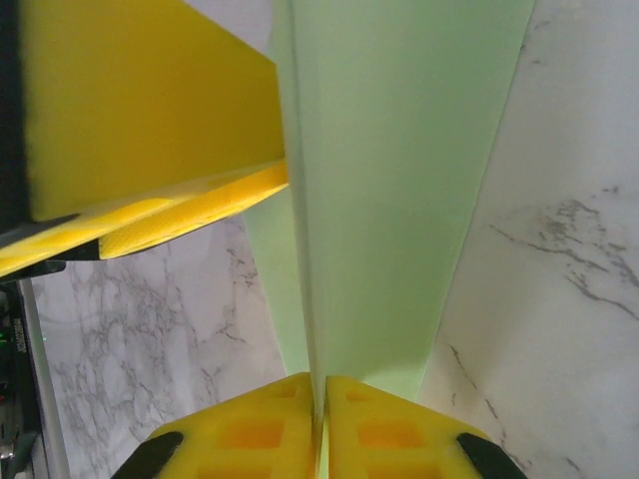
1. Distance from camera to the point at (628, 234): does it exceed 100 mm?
No
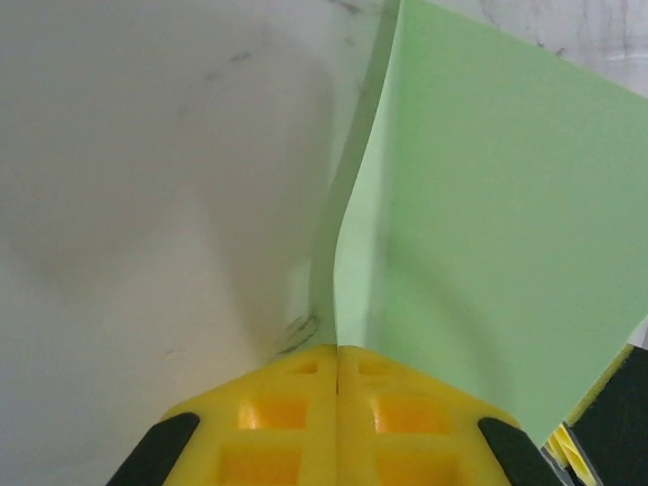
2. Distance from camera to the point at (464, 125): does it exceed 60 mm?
Yes
